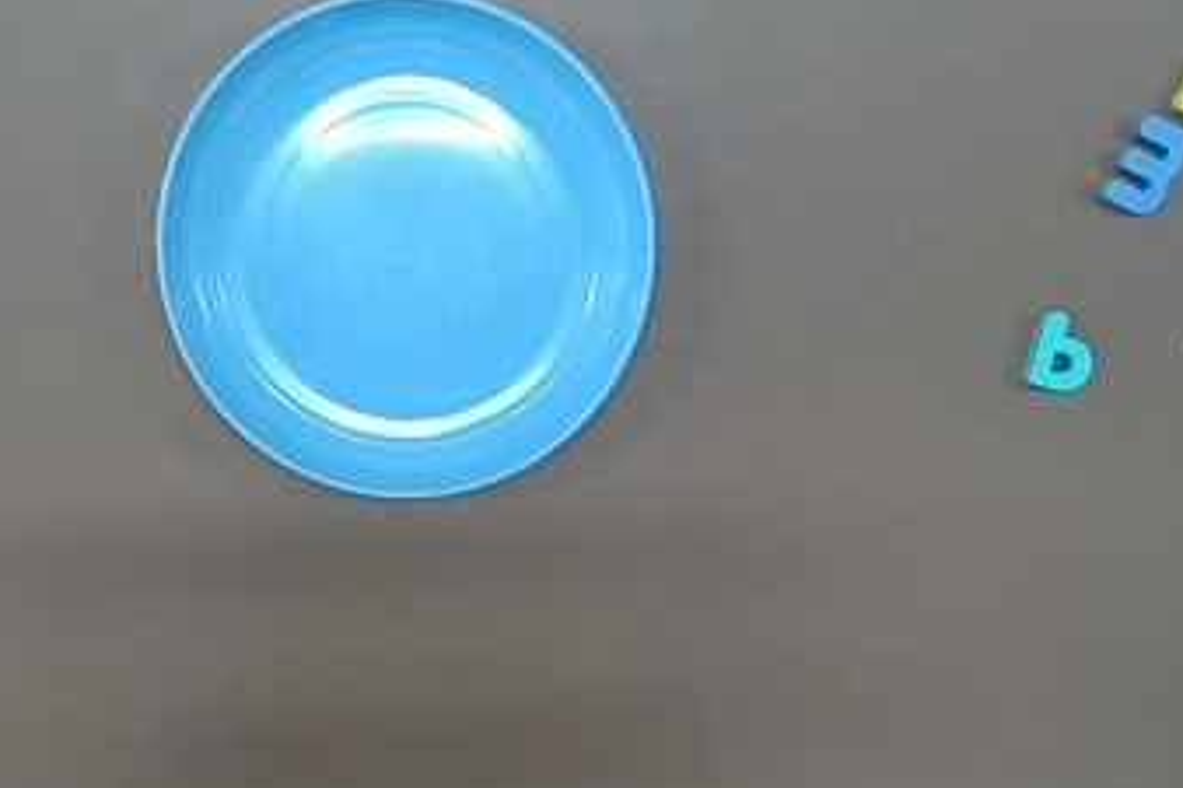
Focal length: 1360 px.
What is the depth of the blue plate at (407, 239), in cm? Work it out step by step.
Physical size ~ 19.9 cm
Edge pixels: (155, 245), (656, 245)
Apparent size = 656 - 155 = 501 px
Distance from the camera = focal length * physical size / apparent size = 1360 * 19.9 / 501 = 54.0 cm
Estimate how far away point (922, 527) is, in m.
0.592
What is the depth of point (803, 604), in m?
0.600
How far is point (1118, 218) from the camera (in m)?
0.560
